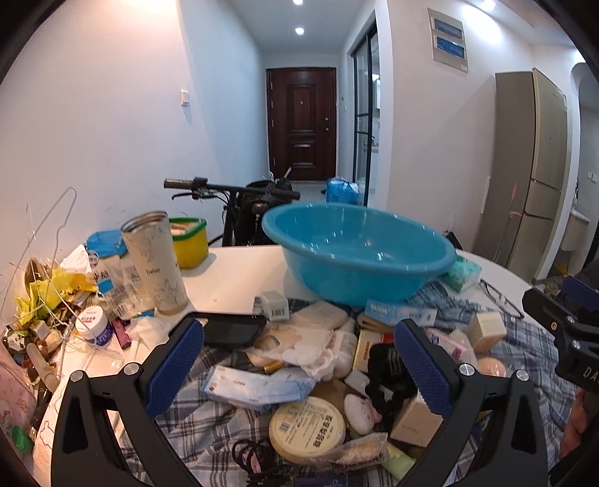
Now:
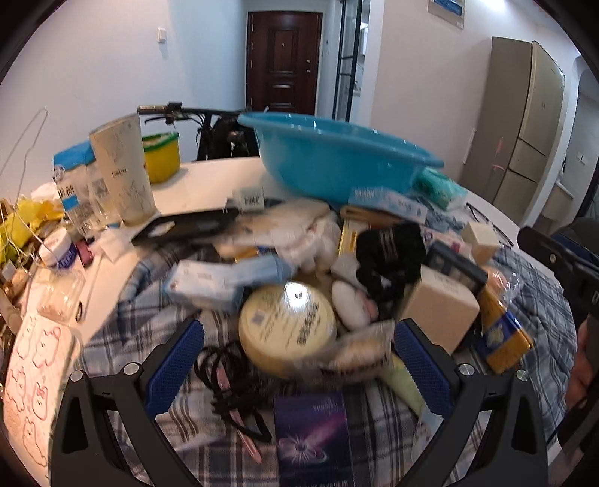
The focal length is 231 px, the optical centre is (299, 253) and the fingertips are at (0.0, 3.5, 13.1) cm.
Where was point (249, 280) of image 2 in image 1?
[278, 400]
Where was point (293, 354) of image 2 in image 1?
[310, 453]
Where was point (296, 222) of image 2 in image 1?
[317, 340]
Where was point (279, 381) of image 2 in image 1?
[299, 466]
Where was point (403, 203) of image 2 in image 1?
[414, 314]
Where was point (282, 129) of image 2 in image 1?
[302, 249]
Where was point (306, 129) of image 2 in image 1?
[322, 252]
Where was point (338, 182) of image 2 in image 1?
[356, 293]
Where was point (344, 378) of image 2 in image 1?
[348, 468]
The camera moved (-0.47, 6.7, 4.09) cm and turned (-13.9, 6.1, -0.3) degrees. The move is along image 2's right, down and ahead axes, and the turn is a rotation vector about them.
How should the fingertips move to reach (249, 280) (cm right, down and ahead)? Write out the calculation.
Same point in image 1: (278, 400)
Lens distortion: too large to triangulate
Depth ~ 15.8 cm
Right of the camera = (x - centre x) * depth / focal length = (249 - 299) * 15.8 / 231 = -3.4 cm
Down from the camera = (y - centre y) * depth / focal length = (280 - 253) * 15.8 / 231 = 1.8 cm
Offset = (right, down, depth) - fingertips = (-3.4, 1.8, 15.8) - (0.0, 3.5, 13.1) = (-3.4, -1.7, 2.7) cm
Between the fingers? no
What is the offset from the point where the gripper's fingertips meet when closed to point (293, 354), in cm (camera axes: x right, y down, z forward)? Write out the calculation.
Same point in image 1: (310, 453)
Lens distortion: too large to triangulate
Depth ~ 13.4 cm
Right of the camera ~ -0.4 cm
Down from the camera ~ 6.3 cm
Offset = (right, down, depth) - fingertips = (-0.4, 6.3, 13.4) - (0.0, 3.5, 13.1) = (-0.4, 2.8, 0.3) cm
Between the fingers? no
